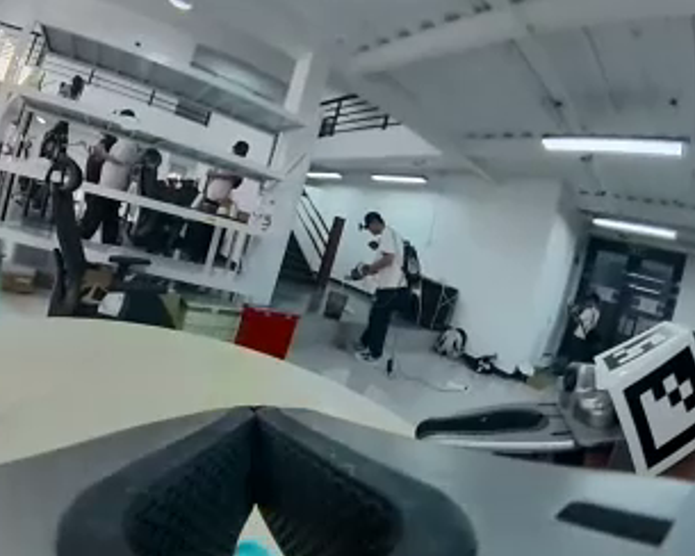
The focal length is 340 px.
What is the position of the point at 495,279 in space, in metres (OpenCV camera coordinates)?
(2.171, 0.037, 5.128)

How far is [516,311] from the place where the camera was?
4.940 metres

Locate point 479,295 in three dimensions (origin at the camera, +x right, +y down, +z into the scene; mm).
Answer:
(1968, 266, 5243)

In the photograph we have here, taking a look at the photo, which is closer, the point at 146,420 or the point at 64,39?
the point at 146,420

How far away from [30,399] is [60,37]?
2.151 meters

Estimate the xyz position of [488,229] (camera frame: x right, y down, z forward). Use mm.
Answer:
(2127, -695, 5199)

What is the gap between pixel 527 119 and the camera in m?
3.390

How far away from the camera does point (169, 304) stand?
1878mm

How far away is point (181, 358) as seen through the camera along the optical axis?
2.126ft

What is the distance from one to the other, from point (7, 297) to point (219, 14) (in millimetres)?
2620

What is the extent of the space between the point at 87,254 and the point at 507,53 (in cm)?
331.2

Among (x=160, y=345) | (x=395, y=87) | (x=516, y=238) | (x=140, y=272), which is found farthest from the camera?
(x=516, y=238)

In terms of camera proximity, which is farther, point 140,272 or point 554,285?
point 554,285

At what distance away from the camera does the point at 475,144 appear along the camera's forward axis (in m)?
4.262

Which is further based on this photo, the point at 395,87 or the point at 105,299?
the point at 395,87

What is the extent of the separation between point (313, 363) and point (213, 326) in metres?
1.239

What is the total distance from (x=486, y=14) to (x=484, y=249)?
3.641 metres

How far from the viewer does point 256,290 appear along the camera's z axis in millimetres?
2588

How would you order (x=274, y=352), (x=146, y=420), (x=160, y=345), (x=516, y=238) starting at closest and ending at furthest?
(x=146, y=420) → (x=160, y=345) → (x=274, y=352) → (x=516, y=238)

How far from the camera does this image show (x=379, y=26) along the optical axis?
2.439 metres

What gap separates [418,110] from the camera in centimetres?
368.7

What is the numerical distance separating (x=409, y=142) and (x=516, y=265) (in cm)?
235.0

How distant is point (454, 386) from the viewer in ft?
12.708
